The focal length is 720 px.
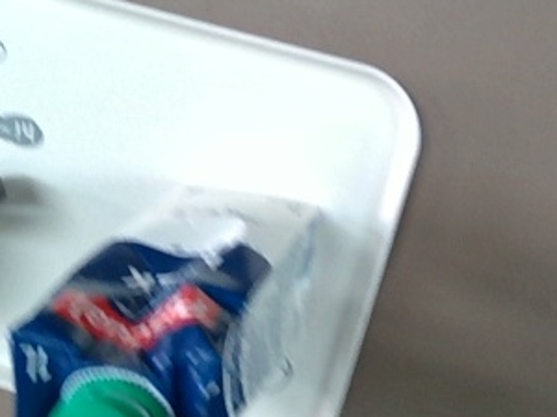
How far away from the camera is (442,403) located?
1.232 ft

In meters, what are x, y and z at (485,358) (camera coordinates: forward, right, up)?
(0.367, 0.106, -0.077)

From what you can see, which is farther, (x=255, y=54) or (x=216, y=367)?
(x=255, y=54)

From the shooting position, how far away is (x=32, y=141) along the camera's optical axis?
37.9 cm

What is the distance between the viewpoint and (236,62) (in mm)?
353

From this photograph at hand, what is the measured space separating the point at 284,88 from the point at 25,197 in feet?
0.501

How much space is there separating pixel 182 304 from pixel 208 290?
0.014m

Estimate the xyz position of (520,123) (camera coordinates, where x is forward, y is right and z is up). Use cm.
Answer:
(33.9, 11.6, 4.1)

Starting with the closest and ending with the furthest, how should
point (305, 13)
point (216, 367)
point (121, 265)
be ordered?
point (216, 367), point (121, 265), point (305, 13)

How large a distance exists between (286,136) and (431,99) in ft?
0.238

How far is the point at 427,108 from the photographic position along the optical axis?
1.132 ft

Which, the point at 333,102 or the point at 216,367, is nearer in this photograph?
the point at 216,367

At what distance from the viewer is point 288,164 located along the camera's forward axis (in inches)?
14.14

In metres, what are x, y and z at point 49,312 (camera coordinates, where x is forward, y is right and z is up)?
(0.202, -0.064, -0.029)

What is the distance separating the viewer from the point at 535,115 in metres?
0.338

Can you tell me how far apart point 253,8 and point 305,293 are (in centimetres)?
14.5

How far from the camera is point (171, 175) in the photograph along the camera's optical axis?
0.371m

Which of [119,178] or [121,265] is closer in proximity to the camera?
[121,265]

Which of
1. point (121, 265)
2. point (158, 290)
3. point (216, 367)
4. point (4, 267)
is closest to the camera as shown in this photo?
point (216, 367)

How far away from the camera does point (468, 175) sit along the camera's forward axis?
0.349m

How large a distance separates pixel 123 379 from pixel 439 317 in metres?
0.217

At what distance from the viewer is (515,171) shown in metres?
0.345
